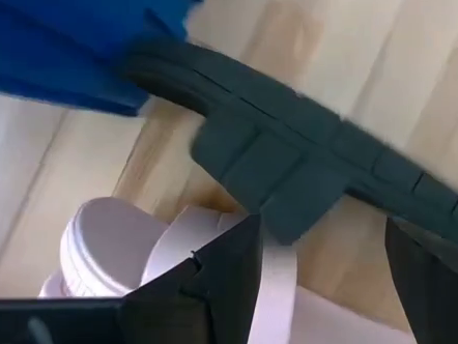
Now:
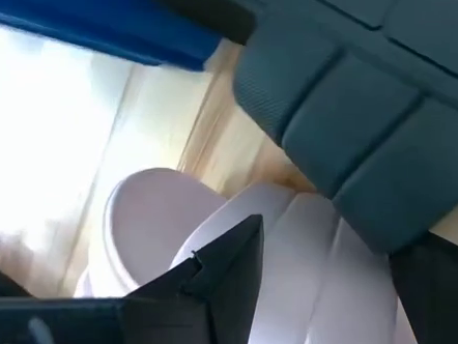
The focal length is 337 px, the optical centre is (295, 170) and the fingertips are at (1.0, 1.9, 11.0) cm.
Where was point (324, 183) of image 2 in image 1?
[252, 204]
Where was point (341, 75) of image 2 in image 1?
[258, 142]
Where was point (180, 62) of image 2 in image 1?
[118, 111]
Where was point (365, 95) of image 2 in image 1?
[272, 154]
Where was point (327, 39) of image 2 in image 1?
[249, 122]
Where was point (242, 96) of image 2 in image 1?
[196, 152]
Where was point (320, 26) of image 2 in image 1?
[248, 116]
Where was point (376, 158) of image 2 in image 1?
[279, 190]
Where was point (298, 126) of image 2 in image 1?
[235, 172]
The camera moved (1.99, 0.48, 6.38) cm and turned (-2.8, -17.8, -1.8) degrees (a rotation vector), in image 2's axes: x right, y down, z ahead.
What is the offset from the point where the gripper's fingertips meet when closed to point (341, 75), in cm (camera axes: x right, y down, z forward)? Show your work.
In image 1: (258, 142)
Lens distortion: small
Corrected for the turn = (258, 142) rotated by (2.8, 17.8, 1.8) degrees = (365, 125)
Shift in y = 125 − 75 = 50 px
Pixels from centre = 125 − 170 = -45 px
Depth = (focal length × move down − pixels from centre × move ahead) ÷ shift = (337 × 0.48 − (-45) × 6.38) ÷ 50 = (161.76 − (-287.1)) ÷ 50 = 448.86 ÷ 50 = 9.0 cm
Right of the camera = (x − centre x) × depth ÷ focal length = (341 − 295) × 9.0 ÷ 337 = 1.2 cm
Down from the camera = (y − centre y) × depth ÷ focal length = (75 − 170) × 9.0 ÷ 337 = -2.5 cm
Offset = (right, down, depth) − fingertips = (1.2, -2.5, 9.0) − (1.0, 1.9, 11.0) = (0.2, -4.4, -2.0) cm
Between the fingers? no
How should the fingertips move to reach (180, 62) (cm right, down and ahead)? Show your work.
In image 1: (118, 111)
Lens distortion: small
Corrected for the turn = (118, 111) rotated by (2.8, 17.8, 1.8) degrees = (237, 97)
Shift in x = 237 − 180 = 57 px
Pixels from centre = 237 − 295 = -58 px
Depth = (focal length × move right − pixels from centre × move ahead) ÷ shift = (337 × 1.99 − (-58) × 6.38) ÷ 57 = (670.63 − (-370.04)) ÷ 57 = 1040.67 ÷ 57 = 18.3 cm
Right of the camera = (x − centre x) × depth ÷ focal length = (180 − 295) × 18.3 ÷ 337 = -6.2 cm
Down from the camera = (y − centre y) × depth ÷ focal length = (62 − 170) × 18.3 ÷ 337 = -5.9 cm
Offset = (right, down, depth) − fingertips = (-6.2, -5.9, 18.3) − (1.0, 1.9, 11.0) = (-7.2, -7.8, 7.3) cm
Between the fingers? no
